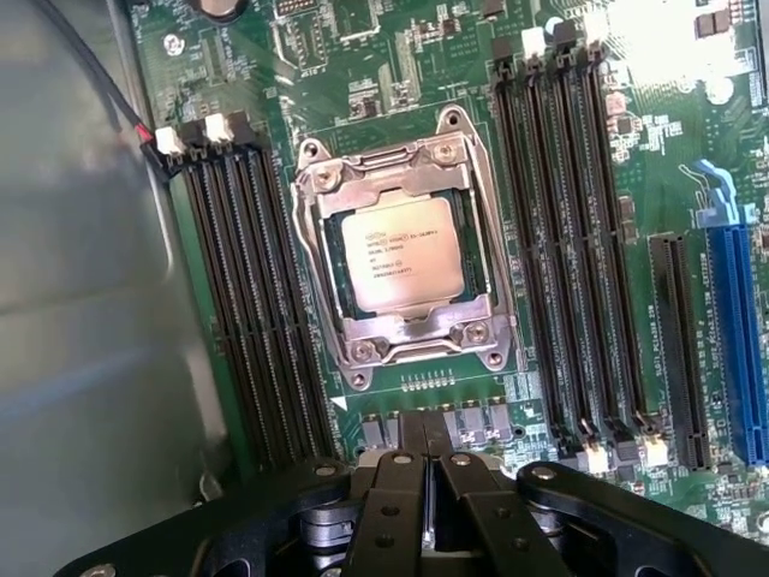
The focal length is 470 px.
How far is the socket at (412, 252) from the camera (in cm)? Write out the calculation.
Real span ≈ 7.5 cm
Edge pixels: (313, 275), (502, 232)
Apparent span = √((502 − 313)² + (275 − 232)²) = 194 px
Depth = focal length × real span ÷ apparent span = 470 × 7.5 ÷ 194 = 18.2 cm
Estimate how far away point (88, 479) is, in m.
0.139
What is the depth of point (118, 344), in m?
0.158
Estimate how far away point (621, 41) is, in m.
0.167
